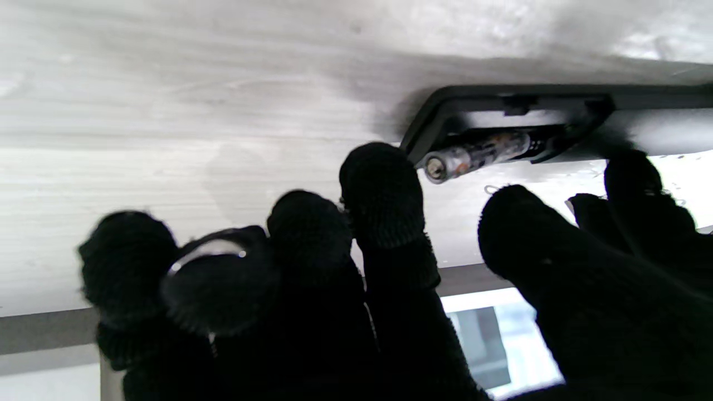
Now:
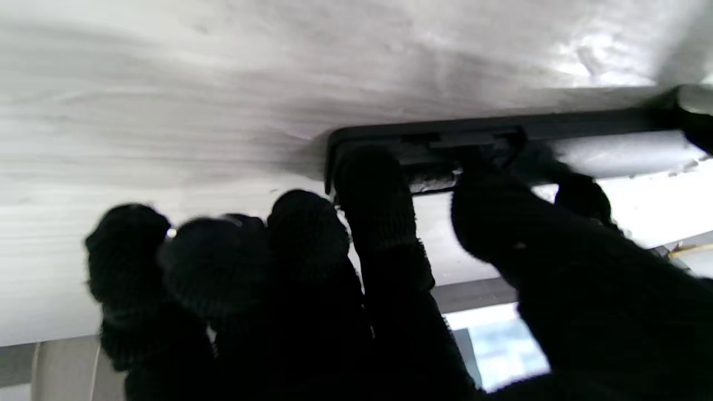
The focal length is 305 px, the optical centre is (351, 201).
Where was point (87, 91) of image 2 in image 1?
[253, 78]
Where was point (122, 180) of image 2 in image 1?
[244, 153]
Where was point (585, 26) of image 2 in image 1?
[664, 19]
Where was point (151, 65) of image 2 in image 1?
[308, 58]
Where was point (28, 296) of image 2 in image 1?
hidden
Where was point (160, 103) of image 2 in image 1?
[302, 88]
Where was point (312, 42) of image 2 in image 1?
[436, 37]
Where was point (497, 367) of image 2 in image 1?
[522, 344]
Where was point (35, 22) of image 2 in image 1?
[241, 25]
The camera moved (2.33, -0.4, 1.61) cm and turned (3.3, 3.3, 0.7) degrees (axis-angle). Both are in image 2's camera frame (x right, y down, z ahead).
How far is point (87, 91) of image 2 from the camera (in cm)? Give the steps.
Same point in image 1: (253, 78)
Lens distortion: small
With the camera's turn undone = (253, 78) rotated by (-3.3, -3.3, -0.7) degrees = (234, 97)
Parallax in x = 234 − 87 = 147 px
Pixels from centre = 234 − 351 = -117 px
Depth = (focal length × move right − pixels from centre × move ahead) / parallax = (305 × 2.33 − (-117) × 1.61) / 147 = (710.65 − (-188.37)) / 147 = 899.02 / 147 = 6.1 cm
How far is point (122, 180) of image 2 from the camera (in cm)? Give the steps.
Same point in image 1: (244, 153)
Lens distortion: small
With the camera's turn undone = (244, 153) rotated by (-3.3, -3.3, -0.7) degrees = (224, 171)
Parallax in x = 224 − 122 = 102 px
Pixels from centre = 224 − 351 = -127 px
Depth = (focal length × move right − pixels from centre × move ahead) / parallax = (305 × 2.33 − (-127) × 1.61) / 102 = (710.65 − (-204.47)) / 102 = 915.12 / 102 = 9.0 cm
